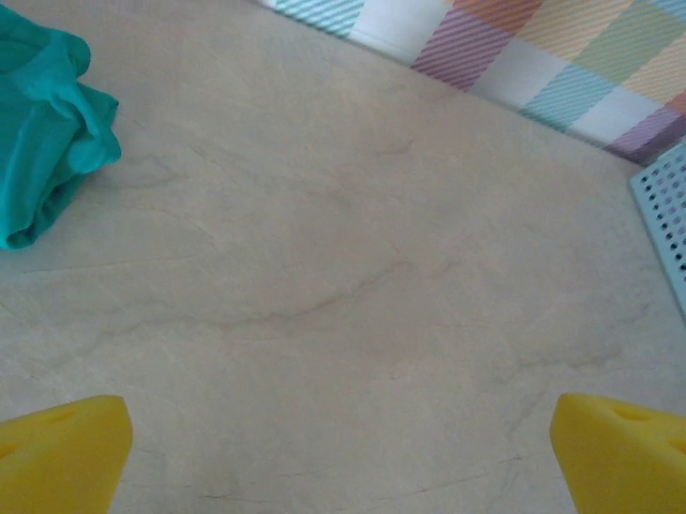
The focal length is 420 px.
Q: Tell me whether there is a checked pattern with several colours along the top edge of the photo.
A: Yes, there is.
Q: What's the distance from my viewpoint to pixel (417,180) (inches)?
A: Roughly 17 inches from the viewpoint.
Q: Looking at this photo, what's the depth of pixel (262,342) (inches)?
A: Its depth is about 12 inches.
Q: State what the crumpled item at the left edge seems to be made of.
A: It seems to be made of soft fabric.
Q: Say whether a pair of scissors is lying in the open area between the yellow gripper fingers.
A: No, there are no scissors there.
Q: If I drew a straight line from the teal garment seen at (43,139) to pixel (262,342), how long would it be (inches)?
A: About 7 inches, straight-line.
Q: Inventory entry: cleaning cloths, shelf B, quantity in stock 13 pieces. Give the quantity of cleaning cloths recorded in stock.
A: 13 pieces
